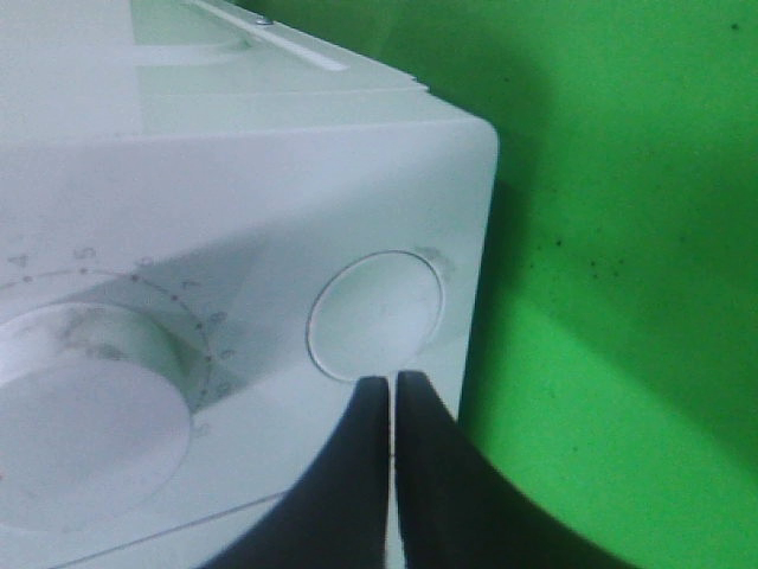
Relative to the camera, the round button sits at a depth of 13.4cm.
The width across the round button works out to 3.5cm.
